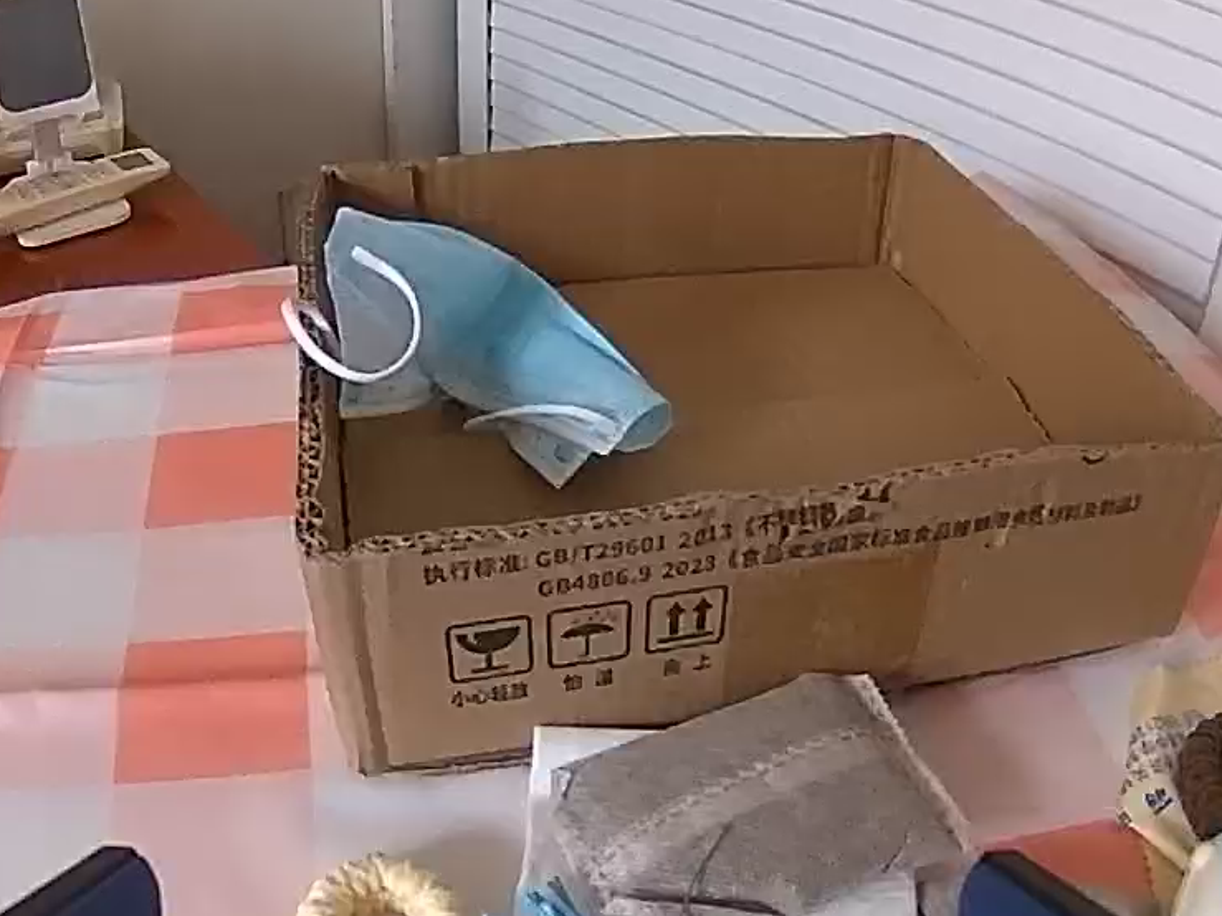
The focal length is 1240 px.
- Scanning this photo from top to bottom, which do you reach first, the blue face mask or the cream scrunchie?
= the blue face mask
- Trimming the picture from its left side, which would disappear sooner: the blue face mask or the grey pouch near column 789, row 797?
= the blue face mask
- A point further along the ray from the grey pouch past the cream scrunchie lies on which side of the cream scrunchie, left or right?
= left
- To centre the cream scrunchie by extending the frame, which side should I extend, right or left?
= left
